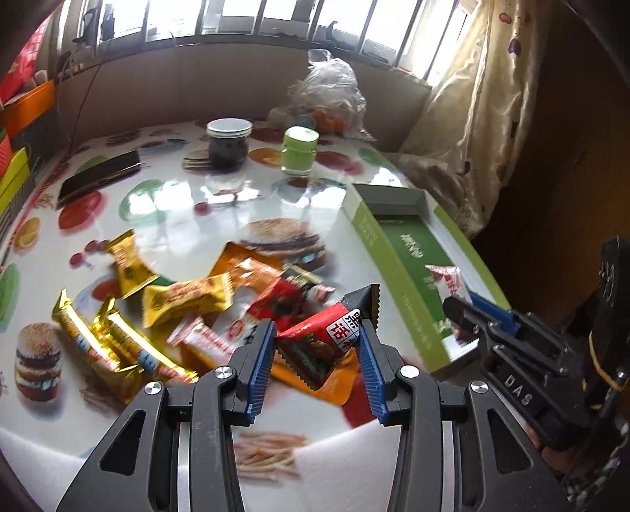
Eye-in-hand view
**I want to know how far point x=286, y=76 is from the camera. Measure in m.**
Its depth is about 0.464 metres.

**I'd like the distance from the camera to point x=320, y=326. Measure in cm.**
Looks like 10.9 centimetres.

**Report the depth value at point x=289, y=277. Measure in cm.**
Roughly 19.7 centimetres from the viewpoint.

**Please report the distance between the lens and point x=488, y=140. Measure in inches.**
I'd say 19.7 inches.

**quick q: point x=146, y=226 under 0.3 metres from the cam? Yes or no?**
yes

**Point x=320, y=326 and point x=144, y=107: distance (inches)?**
Best guess: 24.5 inches.

